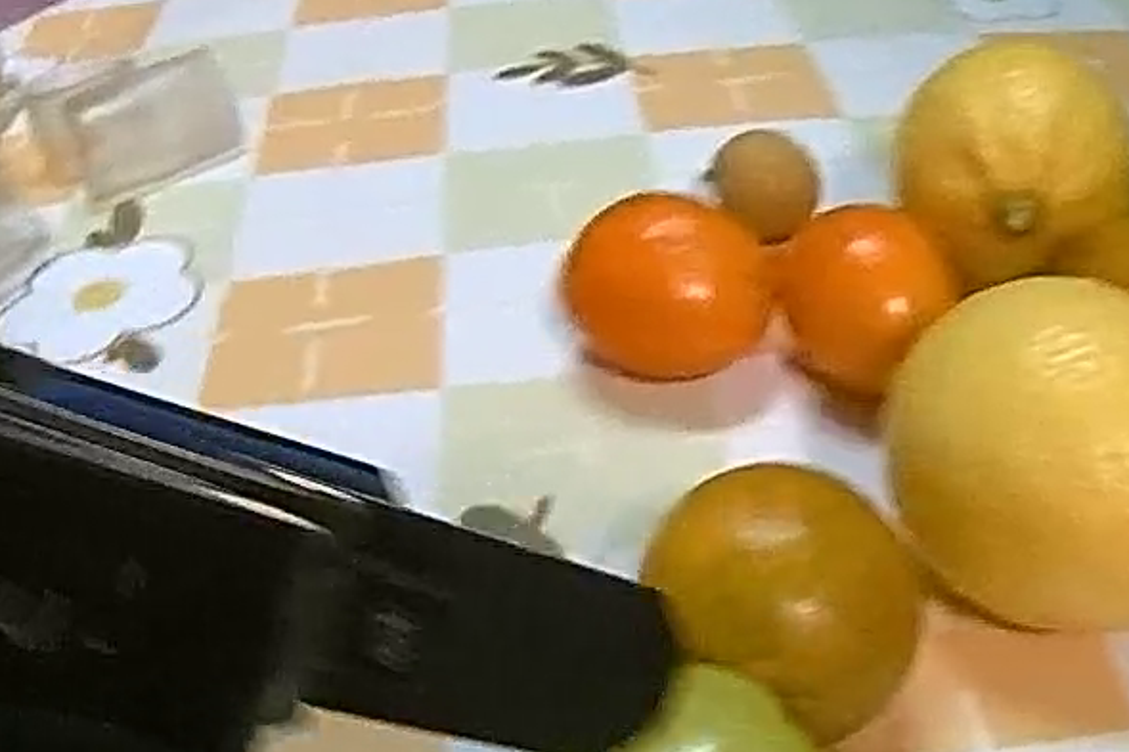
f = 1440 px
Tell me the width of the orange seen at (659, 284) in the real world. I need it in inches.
About 1.7 in across.
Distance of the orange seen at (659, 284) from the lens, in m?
Looks like 0.280 m.
